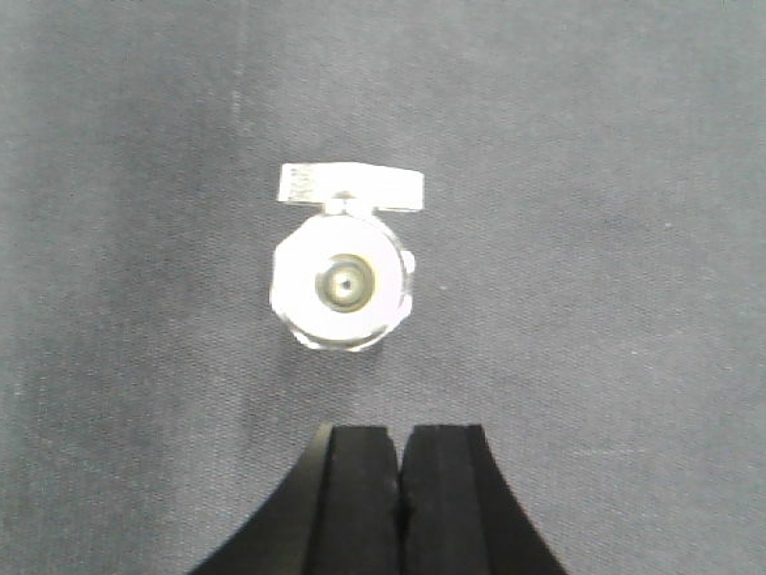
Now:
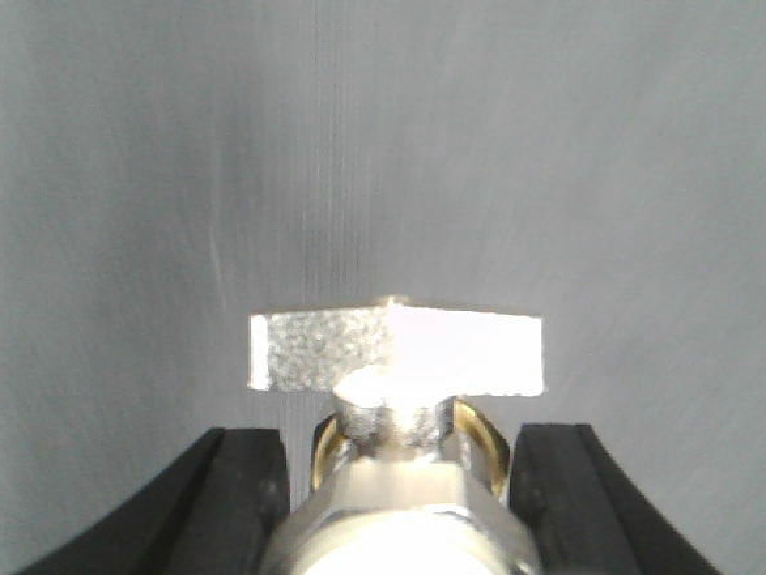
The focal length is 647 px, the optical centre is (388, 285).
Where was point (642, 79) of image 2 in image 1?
out of view
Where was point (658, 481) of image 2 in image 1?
[632, 334]
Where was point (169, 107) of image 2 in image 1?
out of view
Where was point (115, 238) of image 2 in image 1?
[154, 86]
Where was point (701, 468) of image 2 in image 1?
[672, 324]
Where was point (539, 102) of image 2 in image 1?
out of view
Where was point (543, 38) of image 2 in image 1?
out of view
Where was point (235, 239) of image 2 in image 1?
[265, 96]
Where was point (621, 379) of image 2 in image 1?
[606, 242]
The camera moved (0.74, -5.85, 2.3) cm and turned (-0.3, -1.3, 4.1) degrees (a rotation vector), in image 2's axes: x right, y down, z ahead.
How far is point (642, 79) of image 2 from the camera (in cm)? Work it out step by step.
In image 1: out of view, so can't triangulate
Depth by eye ≈ 23.8 cm
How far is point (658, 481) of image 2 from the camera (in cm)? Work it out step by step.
In image 1: (632, 334)
Lens distortion: small
Without the rotation = (632, 334) rotated by (0.3, 1.3, -4.1) degrees = (652, 313)
Shift in y = 313 - 481 = -168 px
Pixels from centre = 313 - 285 = 28 px
Depth = (focal length * move down - pixels from centre * move ahead) / shift = (647 * (-5.85) - 28 * 2.3) / (-168) = (-3784.95 - 64.4) / (-168) = -3849.35 / (-168) = 22.9 cm
